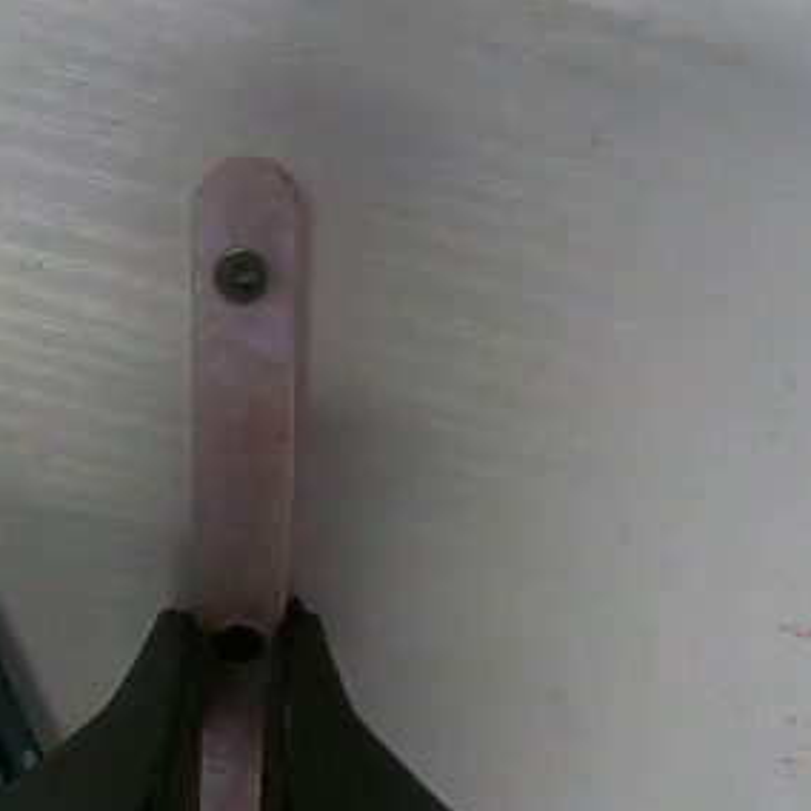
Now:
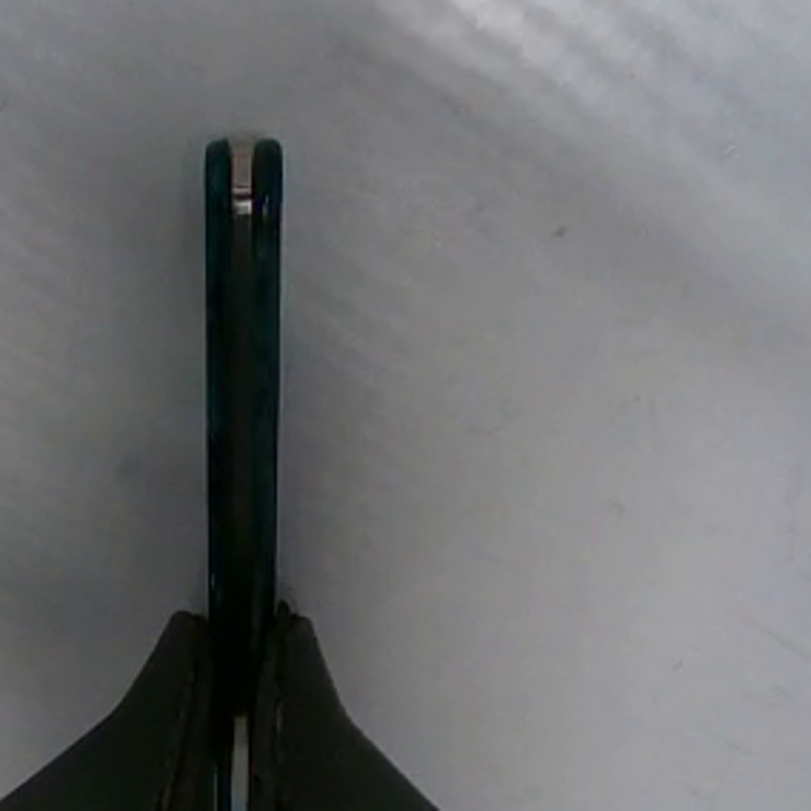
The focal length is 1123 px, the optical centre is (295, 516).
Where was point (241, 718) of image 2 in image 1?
on the gripper
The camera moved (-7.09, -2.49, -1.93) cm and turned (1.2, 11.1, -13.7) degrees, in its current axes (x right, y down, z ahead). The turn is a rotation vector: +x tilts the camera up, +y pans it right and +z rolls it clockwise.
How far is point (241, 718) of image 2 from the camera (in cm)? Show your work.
Match in image 1: it moves with the camera, so can't triangulate
Depth by eye ≈ 10.5 cm
